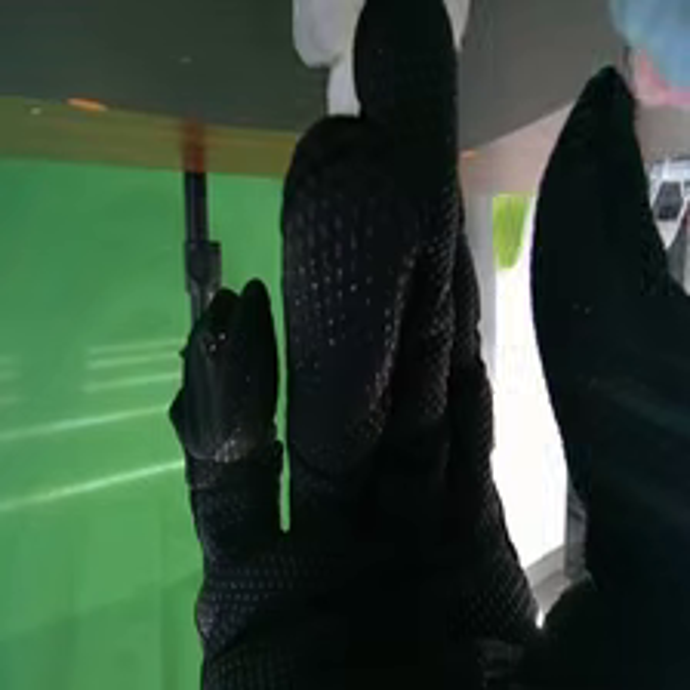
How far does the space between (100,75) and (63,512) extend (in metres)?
1.147

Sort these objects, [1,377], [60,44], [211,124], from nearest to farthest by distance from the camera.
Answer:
[60,44]
[211,124]
[1,377]

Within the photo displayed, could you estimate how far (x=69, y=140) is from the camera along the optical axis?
0.264 metres

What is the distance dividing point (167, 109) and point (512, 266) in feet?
9.871

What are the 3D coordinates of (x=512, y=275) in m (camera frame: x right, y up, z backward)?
(1.348, 0.309, -2.846)

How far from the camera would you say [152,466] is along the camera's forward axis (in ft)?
3.693

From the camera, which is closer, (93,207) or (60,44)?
(60,44)

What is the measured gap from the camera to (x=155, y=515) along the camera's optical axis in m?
1.142

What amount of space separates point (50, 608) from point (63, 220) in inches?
25.24

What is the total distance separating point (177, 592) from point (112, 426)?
389mm

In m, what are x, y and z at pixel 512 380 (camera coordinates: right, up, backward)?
(1.376, -0.178, -2.905)

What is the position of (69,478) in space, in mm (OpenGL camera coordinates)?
(-826, -227, -1020)

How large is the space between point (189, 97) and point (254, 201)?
38.12 inches

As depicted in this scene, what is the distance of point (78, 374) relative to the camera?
3.329ft

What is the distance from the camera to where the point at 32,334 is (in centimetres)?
96.1

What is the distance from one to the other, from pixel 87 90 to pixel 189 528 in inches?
45.82

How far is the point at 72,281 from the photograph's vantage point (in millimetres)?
994

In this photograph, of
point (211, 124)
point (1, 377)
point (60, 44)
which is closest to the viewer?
point (60, 44)

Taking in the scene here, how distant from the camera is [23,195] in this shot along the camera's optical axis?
3.075 feet

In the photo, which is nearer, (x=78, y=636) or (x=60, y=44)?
(x=60, y=44)

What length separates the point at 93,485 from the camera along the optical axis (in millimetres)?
1051

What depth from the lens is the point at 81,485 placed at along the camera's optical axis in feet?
3.396
